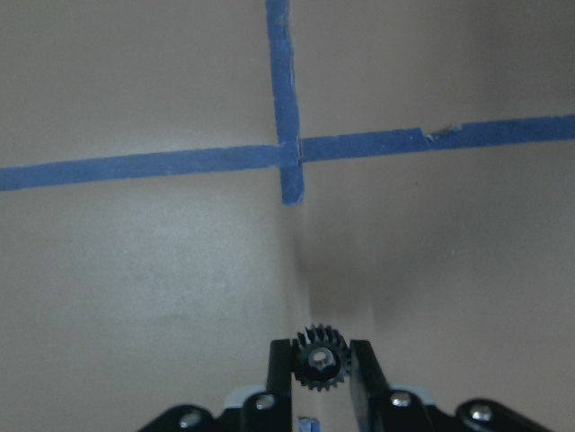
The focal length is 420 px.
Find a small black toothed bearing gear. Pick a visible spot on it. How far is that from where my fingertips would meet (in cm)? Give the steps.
Where the fingertips would meet: pixel (320, 366), depth ~ 16.0 cm
Small black toothed bearing gear: pixel (322, 355), depth ~ 14.9 cm
Forward = object depth - fingertip depth = 14.9 - 16.0 = -1.1 cm
Right of the fingertips ~ 0.0 cm
Down from the fingertips ~ -0.8 cm
Distance = sqrt(forward**2 + right**2 + down**2) = sqrt((-1.1)**2 + 0.0**2 + (-0.8)**2) = 1.4 cm
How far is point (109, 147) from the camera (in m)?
0.181
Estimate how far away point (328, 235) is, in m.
0.182
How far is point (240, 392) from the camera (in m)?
0.185
